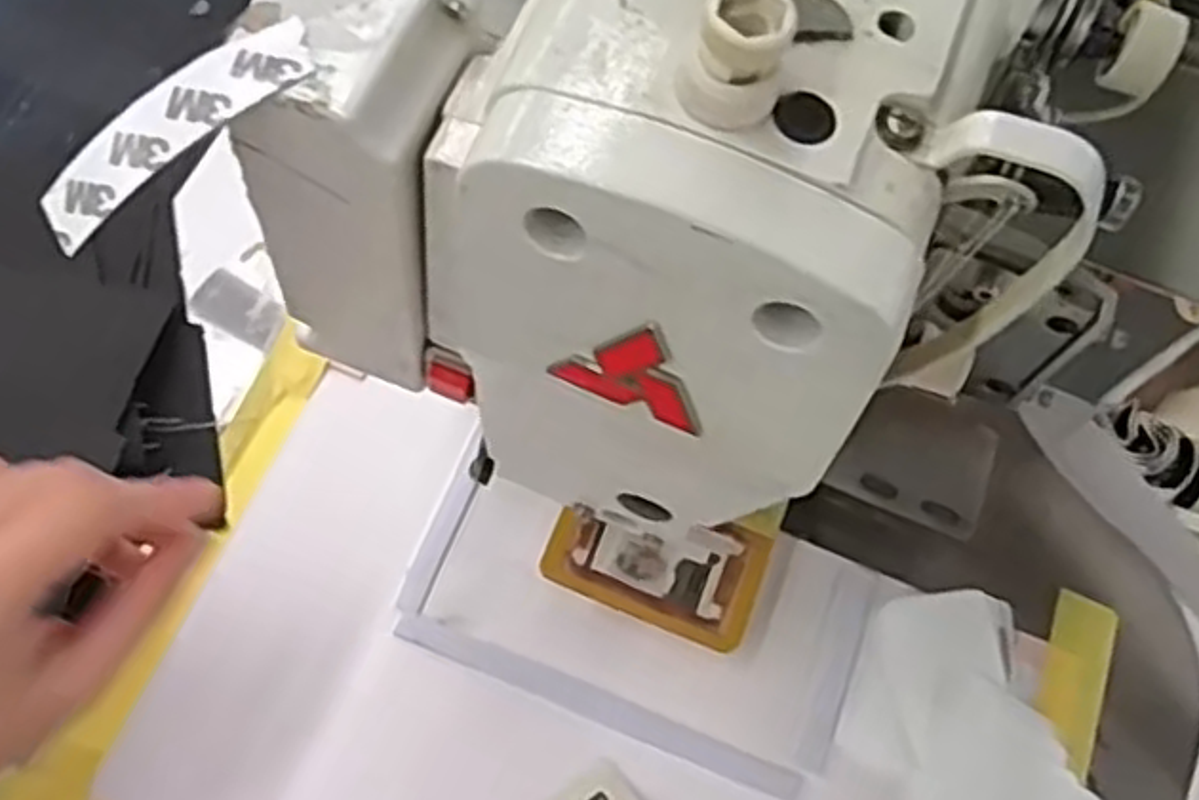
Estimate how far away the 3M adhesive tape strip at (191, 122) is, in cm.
23.2
